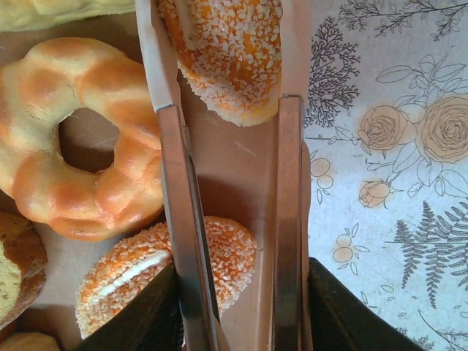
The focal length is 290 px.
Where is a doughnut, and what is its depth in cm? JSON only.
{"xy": [66, 74], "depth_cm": 13.3}
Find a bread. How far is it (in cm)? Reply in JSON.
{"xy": [23, 257], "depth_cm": 16.2}
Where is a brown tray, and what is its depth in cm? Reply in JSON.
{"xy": [232, 156], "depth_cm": 16.6}
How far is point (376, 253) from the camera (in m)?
0.184
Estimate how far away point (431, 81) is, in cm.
16.0
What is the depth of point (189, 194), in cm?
8.6
